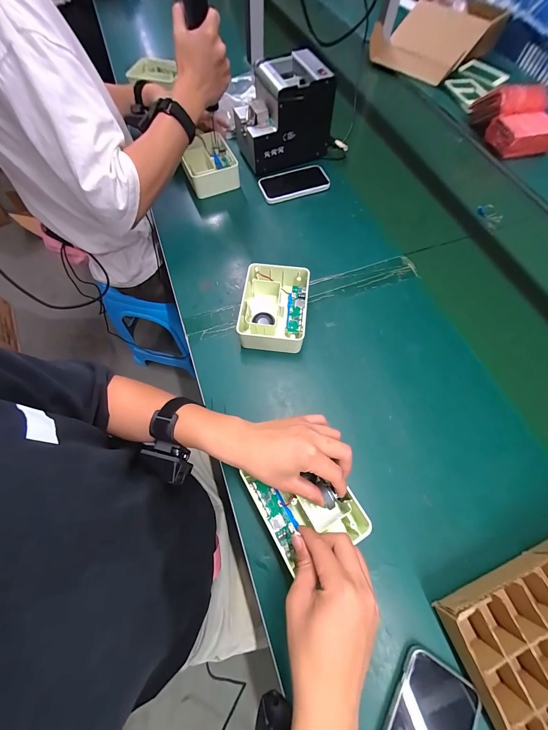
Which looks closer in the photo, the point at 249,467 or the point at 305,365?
the point at 249,467

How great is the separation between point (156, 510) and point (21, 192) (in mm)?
692

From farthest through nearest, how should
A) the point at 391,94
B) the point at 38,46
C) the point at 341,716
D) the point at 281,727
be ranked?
the point at 391,94
the point at 38,46
the point at 281,727
the point at 341,716

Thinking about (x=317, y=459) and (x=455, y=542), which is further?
(x=455, y=542)

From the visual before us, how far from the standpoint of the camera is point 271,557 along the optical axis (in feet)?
1.107

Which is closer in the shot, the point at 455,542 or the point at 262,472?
the point at 262,472

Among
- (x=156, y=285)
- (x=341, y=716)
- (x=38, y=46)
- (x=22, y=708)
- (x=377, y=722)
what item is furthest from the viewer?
(x=156, y=285)

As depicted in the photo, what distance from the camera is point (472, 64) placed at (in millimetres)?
866

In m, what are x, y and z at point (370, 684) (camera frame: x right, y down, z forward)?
(0.104, 0.346, 0.297)

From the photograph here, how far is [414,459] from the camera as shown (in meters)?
0.386

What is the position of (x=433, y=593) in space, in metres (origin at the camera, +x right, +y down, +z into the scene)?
(0.188, 0.270, 0.323)

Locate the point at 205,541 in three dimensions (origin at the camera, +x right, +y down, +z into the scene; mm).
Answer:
(-101, 260, 405)

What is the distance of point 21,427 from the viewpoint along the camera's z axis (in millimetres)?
214

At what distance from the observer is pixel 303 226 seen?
0.584m

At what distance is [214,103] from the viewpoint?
520mm

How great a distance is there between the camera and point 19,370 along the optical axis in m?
0.259

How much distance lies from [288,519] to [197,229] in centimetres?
61.6

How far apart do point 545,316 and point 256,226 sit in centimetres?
60.7

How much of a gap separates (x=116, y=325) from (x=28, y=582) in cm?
94.2

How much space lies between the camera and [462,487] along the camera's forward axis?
375 mm

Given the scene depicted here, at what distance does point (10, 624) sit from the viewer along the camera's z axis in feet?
0.470

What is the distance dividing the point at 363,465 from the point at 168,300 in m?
0.705

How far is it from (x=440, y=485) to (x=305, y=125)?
0.713 meters
